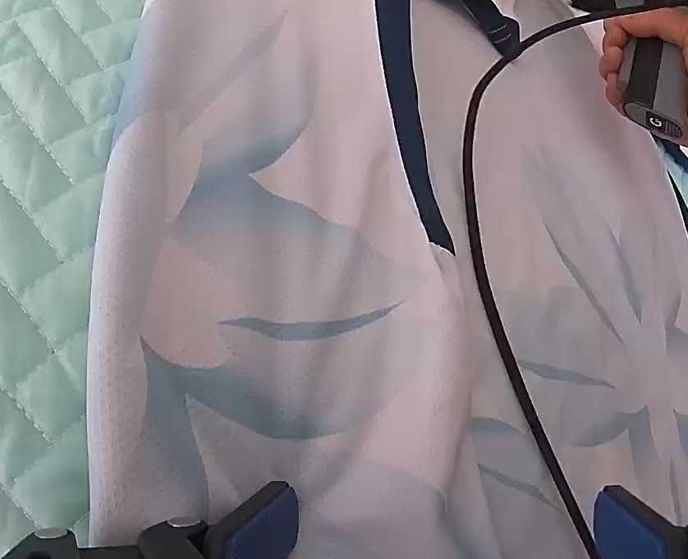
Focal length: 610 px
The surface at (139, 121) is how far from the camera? ~6.3 inches
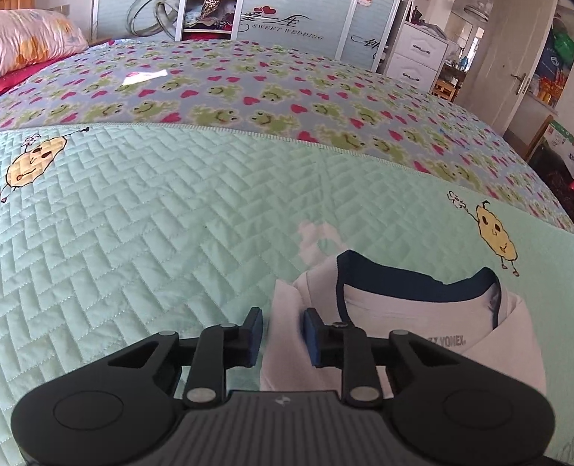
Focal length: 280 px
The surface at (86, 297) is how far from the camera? ~5.2 inches
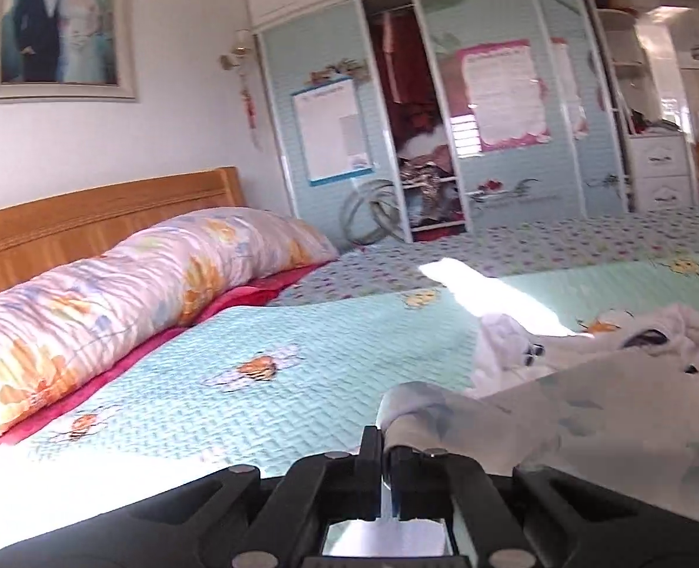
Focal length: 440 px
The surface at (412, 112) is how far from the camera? ~96.9 inches
